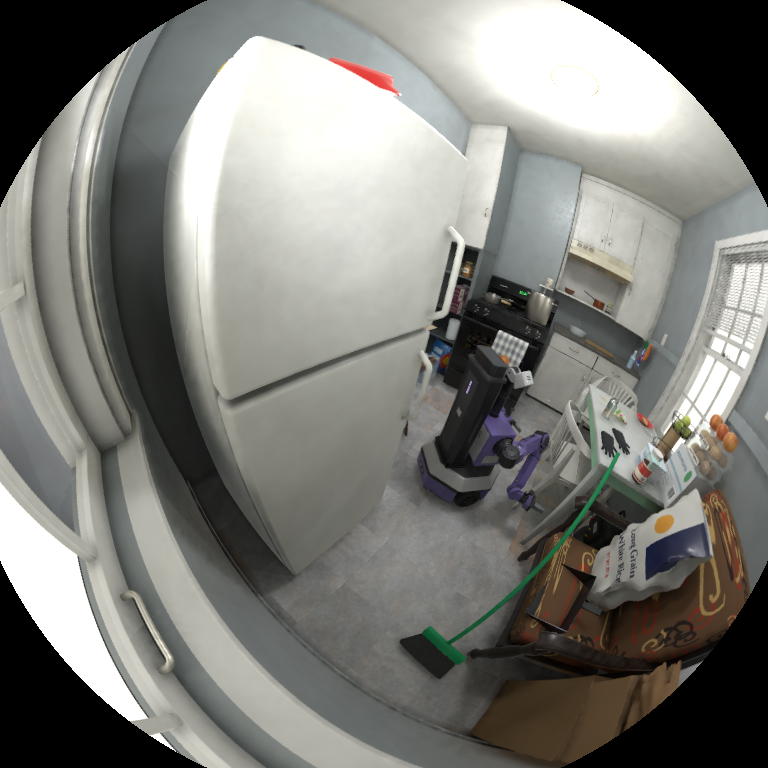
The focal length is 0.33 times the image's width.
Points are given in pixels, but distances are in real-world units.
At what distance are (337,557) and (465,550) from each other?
0.68m

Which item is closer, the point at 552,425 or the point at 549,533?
the point at 549,533

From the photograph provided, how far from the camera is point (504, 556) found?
1.10 meters

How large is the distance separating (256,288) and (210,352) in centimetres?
10.8

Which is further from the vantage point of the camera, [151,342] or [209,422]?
[151,342]

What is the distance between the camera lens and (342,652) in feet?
2.06

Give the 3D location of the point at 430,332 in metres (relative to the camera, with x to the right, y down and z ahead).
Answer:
(0.496, -0.550, 2.653)

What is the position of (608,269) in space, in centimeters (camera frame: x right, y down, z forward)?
(220.6, -112.5, 162.9)

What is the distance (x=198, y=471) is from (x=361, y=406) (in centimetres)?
123.6

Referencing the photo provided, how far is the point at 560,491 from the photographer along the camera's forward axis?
5.017 feet

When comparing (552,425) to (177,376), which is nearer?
(177,376)

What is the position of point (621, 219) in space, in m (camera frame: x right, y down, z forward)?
(2.440, -1.690, 1.387)

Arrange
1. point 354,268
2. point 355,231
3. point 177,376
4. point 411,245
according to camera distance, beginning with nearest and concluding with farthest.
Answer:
point 355,231, point 354,268, point 411,245, point 177,376

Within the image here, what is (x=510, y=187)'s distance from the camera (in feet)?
5.92

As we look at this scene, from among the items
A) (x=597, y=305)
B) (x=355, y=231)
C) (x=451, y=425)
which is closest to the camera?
(x=355, y=231)

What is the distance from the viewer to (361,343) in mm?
516

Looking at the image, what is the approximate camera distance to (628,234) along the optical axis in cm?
140.5

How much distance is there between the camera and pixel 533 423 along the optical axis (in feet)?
7.36

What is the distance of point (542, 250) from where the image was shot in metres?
1.99

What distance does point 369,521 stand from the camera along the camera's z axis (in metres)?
1.24

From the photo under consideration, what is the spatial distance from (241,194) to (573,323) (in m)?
3.37

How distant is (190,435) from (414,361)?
1183 mm

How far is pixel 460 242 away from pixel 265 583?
1.50 meters
